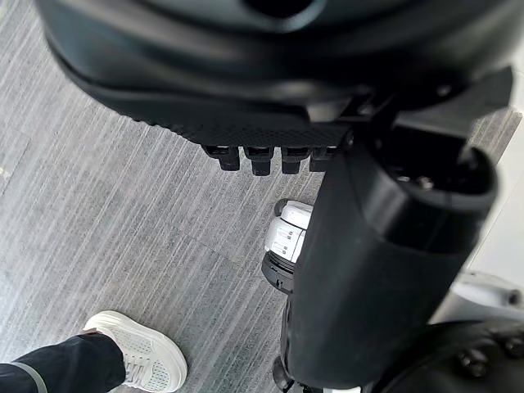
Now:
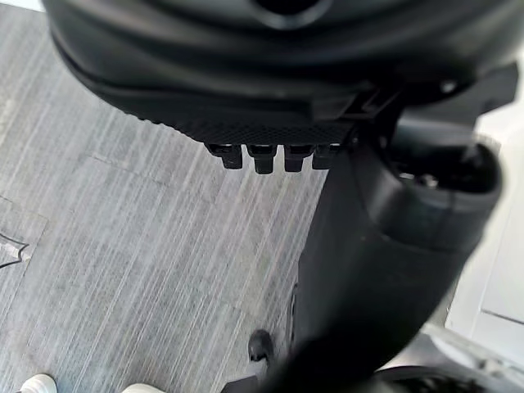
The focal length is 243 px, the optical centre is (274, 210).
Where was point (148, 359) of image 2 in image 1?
[122, 289]
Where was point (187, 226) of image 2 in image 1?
[174, 163]
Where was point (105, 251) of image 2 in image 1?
[86, 178]
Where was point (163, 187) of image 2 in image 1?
hidden
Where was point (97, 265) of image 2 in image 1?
[78, 192]
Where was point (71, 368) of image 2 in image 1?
[45, 289]
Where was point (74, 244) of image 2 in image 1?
[55, 167]
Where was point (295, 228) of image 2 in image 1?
[285, 179]
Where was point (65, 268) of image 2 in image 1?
[45, 190]
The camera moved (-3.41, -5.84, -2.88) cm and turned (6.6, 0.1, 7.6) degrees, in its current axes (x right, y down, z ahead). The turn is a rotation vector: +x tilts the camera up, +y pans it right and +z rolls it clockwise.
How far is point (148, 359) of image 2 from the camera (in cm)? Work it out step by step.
In image 1: (122, 289)
Lens distortion: small
With the camera's turn undone = (122, 289) rotated by (-6.6, -0.1, -7.6) degrees = (128, 342)
Shift in x = 128 - 148 = -20 px
Pixels from centre = 128 - 274 = -146 px
Depth = (focal length * move right - pixels from centre * move ahead) / shift = (243 * (-3.41) - (-146) * (-2.88)) / (-20) = (-828.63 - 420.48) / (-20) = -1249.11 / (-20) = 62.5 cm
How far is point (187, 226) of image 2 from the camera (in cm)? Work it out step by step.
In image 1: (174, 163)
Lens distortion: small
With the camera's turn undone = (174, 163) rotated by (-6.6, -0.1, -7.6) degrees = (171, 205)
Shift in y = 205 - 226 = -21 px
Pixels from centre = 205 - 210 = -5 px
Depth = (focal length * move down - pixels from centre * move ahead) / shift = (243 * (-5.84) - (-5) * (-2.88)) / (-21) = (-1419.12 - 14.4) / (-21) = -1433.52 / (-21) = 68.3 cm
